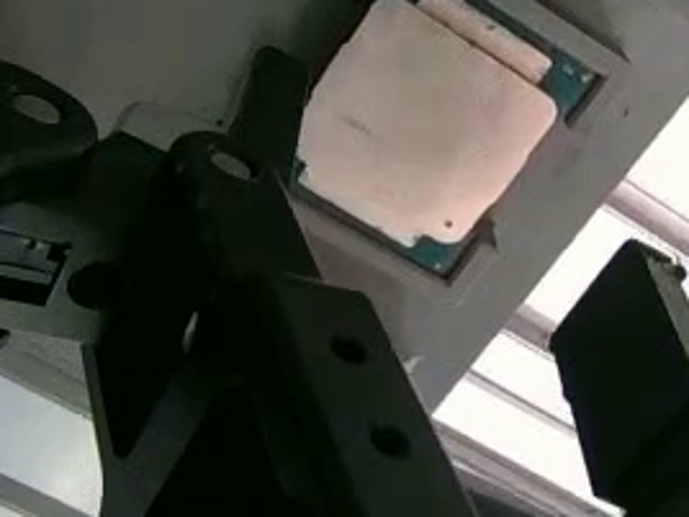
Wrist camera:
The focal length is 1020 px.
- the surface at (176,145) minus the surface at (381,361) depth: 2.9 cm
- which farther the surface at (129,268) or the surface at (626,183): the surface at (626,183)
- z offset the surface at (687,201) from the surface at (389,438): 14.4 cm
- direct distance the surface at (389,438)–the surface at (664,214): 16.5 cm
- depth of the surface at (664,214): 23.0 cm
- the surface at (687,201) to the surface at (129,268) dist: 15.3 cm
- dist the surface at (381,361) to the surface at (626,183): 15.0 cm
